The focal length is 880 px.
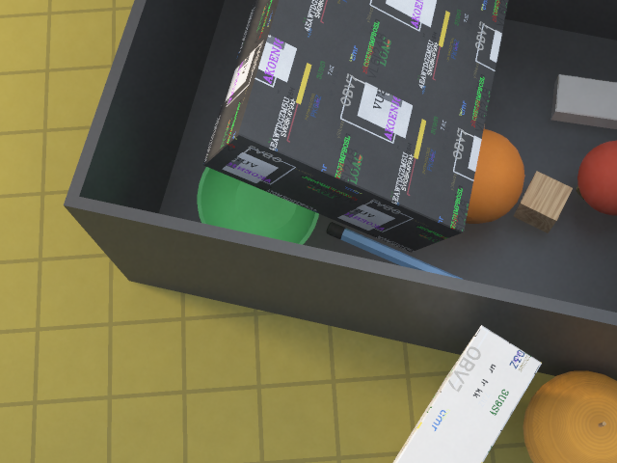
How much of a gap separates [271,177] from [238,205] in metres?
0.138

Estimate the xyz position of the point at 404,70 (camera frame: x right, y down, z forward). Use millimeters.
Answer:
(63, -106, 579)

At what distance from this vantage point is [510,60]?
0.737 meters

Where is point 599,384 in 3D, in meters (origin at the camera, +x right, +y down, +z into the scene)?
(0.194, 0.102, 0.585)

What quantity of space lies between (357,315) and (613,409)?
0.596 ft

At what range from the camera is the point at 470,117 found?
1.951 ft

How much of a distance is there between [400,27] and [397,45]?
14mm

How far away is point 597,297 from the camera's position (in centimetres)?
67.0

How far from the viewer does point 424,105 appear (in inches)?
22.83

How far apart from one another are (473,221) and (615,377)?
0.150 metres

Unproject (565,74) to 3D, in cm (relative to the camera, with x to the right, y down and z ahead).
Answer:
(21.4, -13.1, 73.1)

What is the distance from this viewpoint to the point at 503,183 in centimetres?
63.1

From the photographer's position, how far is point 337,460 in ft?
2.106

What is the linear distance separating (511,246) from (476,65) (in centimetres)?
15.5

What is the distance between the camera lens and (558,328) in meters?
0.528

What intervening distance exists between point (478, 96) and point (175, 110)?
0.238 meters

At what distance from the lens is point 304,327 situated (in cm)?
67.4

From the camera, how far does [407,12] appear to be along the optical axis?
59.1 cm
